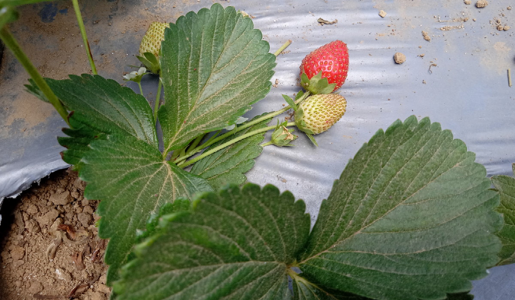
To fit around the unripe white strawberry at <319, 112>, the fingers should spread 2cm.
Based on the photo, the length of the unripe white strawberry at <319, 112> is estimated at 3cm.
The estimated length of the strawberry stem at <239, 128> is 8cm.
